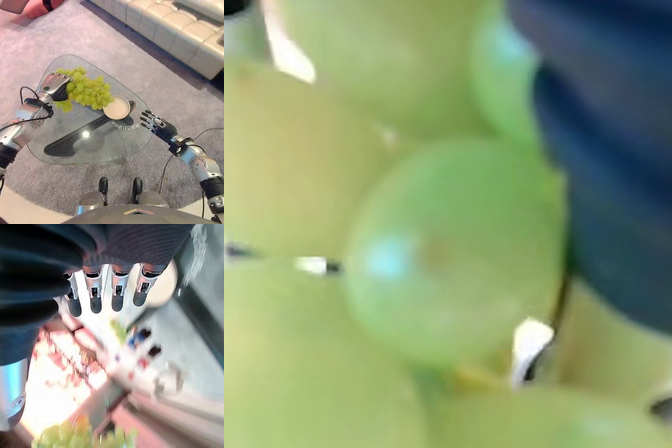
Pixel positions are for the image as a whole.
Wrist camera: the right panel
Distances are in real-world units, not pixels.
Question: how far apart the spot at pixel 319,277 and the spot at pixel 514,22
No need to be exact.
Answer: 0.04 meters

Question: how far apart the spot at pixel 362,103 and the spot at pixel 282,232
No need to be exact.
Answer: 0.02 meters

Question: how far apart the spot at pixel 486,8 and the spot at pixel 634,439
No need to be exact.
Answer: 0.06 meters

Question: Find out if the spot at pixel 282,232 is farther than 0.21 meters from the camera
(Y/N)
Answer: N

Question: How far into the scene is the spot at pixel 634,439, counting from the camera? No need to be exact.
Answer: 0.08 meters

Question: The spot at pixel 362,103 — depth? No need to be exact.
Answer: 0.09 meters

